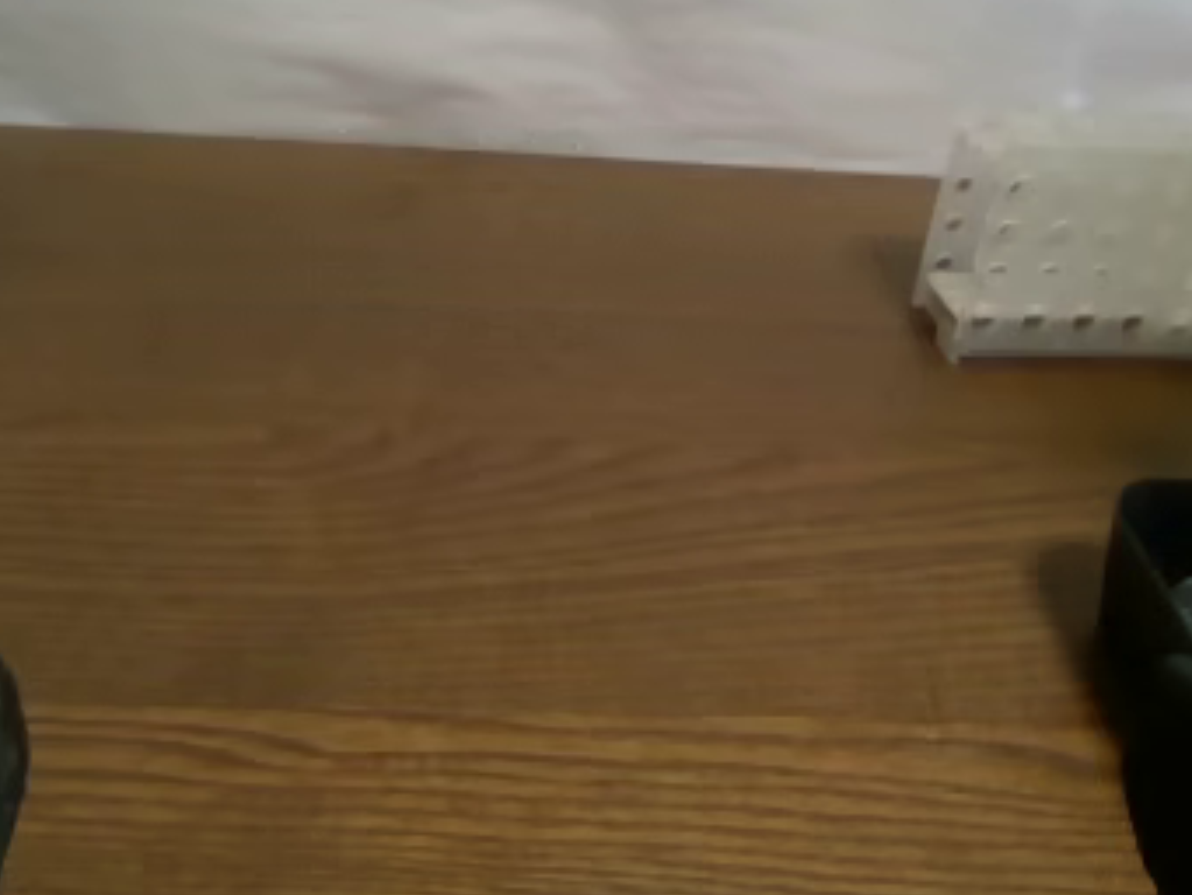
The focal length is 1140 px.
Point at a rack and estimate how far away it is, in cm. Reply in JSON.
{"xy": [1158, 253], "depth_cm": 45.8}
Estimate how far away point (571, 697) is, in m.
0.310
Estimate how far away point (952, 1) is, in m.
0.593
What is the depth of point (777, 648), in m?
0.331
